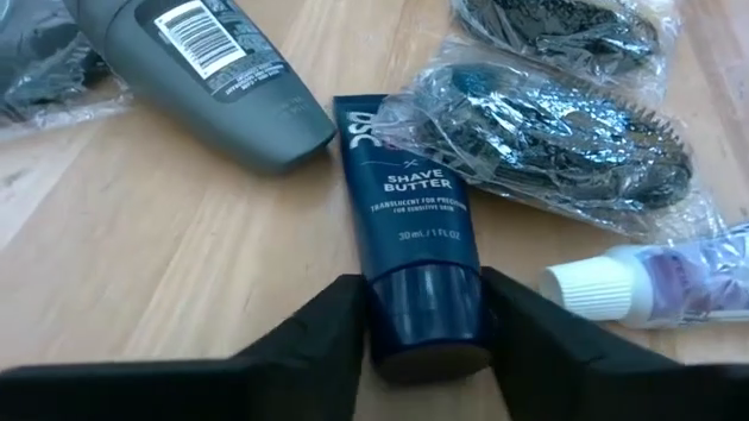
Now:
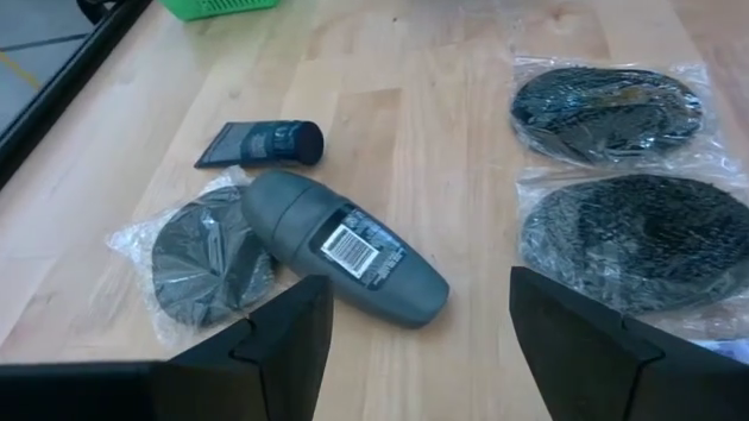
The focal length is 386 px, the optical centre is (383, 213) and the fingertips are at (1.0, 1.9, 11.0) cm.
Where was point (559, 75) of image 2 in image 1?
out of view
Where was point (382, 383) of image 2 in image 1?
[205, 242]
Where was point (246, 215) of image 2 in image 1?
out of view
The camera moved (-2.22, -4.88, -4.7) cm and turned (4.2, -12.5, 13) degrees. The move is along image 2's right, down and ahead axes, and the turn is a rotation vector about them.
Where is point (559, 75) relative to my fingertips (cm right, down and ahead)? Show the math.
Same point in image 1: out of view, so can't triangulate
Depth ≈ 23.8 cm
Right of the camera = (x - centre x) × depth / focal length = (559 - 383) × 23.8 / 386 = 10.9 cm
Down from the camera = (y - centre y) × depth / focal length = (75 - 213) × 23.8 / 386 = -8.5 cm
From the fingertips = (right, down, depth) - fingertips = (10.9, -8.5, 23.8) - (1.0, 1.9, 11.0) = (9.9, -10.4, 12.8) cm
Between the fingers? no
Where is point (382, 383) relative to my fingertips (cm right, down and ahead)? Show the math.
Same point in image 1: (205, 242)
Lens distortion: small
Without the rotation = (205, 242) rotated by (-4.2, 12.5, -13) degrees = (310, 296)
Parallax in y = 296 - 383 = -87 px
Pixels from centre = 296 - 213 = 83 px
Depth = (focal length × move down - pixels from centre × move ahead) / parallax = (386 × (-4.88) - 83 × (-4.7)) / (-87) = (-1883.68 - (-390.1)) / (-87) = -1493.58 / (-87) = 17.2 cm
Right of the camera = (x - centre x) × depth / focal length = (382 - 383) × 17.2 / 386 = 0.0 cm
Down from the camera = (y - centre y) × depth / focal length = (383 - 213) × 17.2 / 386 = 7.6 cm
From the fingertips = (right, down, depth) - fingertips = (0.0, 7.6, 17.2) - (1.0, 1.9, 11.0) = (-1.0, 5.7, 6.2) cm
Between the fingers? no
